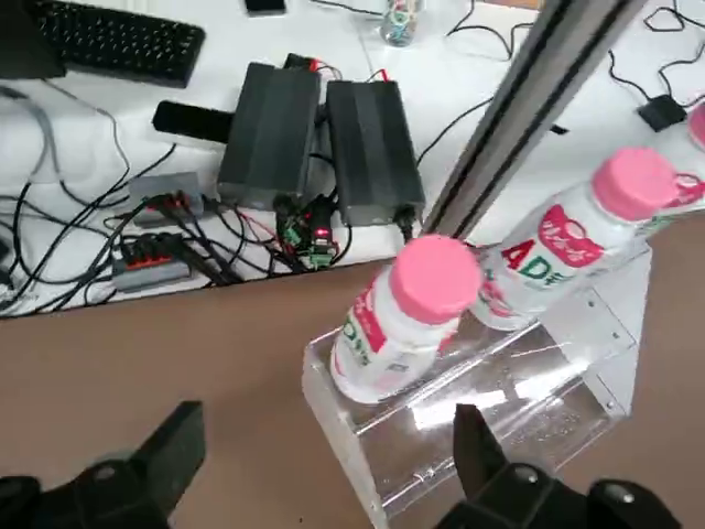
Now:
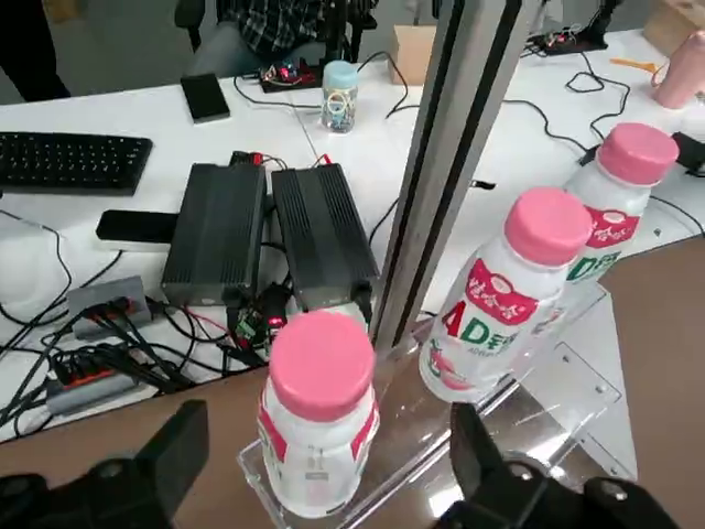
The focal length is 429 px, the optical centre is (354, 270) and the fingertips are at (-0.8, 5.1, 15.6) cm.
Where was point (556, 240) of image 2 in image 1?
[640, 198]
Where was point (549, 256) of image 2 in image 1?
[629, 211]
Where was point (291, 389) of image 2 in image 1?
[413, 295]
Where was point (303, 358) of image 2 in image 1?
[424, 272]
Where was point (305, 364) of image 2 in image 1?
[425, 276]
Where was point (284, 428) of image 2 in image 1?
[388, 324]
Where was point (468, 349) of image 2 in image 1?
[524, 283]
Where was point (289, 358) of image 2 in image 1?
[412, 270]
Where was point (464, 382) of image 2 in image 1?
[510, 311]
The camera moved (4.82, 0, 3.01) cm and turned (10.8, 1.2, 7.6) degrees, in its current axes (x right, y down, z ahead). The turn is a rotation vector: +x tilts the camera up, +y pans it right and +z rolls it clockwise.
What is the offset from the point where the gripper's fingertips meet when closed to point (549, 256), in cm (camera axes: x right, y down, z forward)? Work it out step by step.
In image 1: (629, 211)
Lens distortion: small
Corrected for the turn = (629, 211) rotated by (-10.8, -1.2, -7.6) degrees = (608, 258)
Parallax in x = 608 − 549 = 59 px
Pixels from centre = 608 − 354 = 254 px
Depth = (focal length × move right − pixels from centre × move ahead) ÷ parallax = (429 × 4.82 − 254 × 3.01) ÷ 59 = (2067.78 − 764.54) ÷ 59 = 1303.24 ÷ 59 = 22.1 cm
Right of the camera = (x − centre x) × depth ÷ focal length = (549 − 354) × 22.1 ÷ 429 = 10.0 cm
Down from the camera = (y − centre y) × depth ÷ focal length = (256 − 270) × 22.1 ÷ 429 = -0.7 cm
From the fingertips = (right, down, depth) − fingertips = (10.0, -0.7, 22.1) − (-0.8, 5.1, 15.6) = (10.8, -5.8, 6.5) cm
Between the fingers? no
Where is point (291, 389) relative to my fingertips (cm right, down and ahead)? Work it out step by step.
In image 1: (413, 295)
Lens distortion: small
Corrected for the turn = (413, 295) rotated by (-10.8, -1.2, -7.6) degrees = (414, 370)
Parallax in x = 414 − 291 = 123 px
Pixels from centre = 414 − 354 = 60 px
Depth = (focal length × move right − pixels from centre × move ahead) ÷ parallax = (429 × 4.82 − 60 × 3.01) ÷ 123 = (2067.78 − 180.6) ÷ 123 = 1887.18 ÷ 123 = 15.3 cm
Right of the camera = (x − centre x) × depth ÷ focal length = (291 − 354) × 15.3 ÷ 429 = -2.2 cm
Down from the camera = (y − centre y) × depth ÷ focal length = (389 − 270) × 15.3 ÷ 429 = 4.2 cm
From the fingertips = (right, down, depth) − fingertips = (-2.2, 4.2, 15.3) − (-0.8, 5.1, 15.6) = (-1.4, -0.9, -0.3) cm
Between the fingers? yes
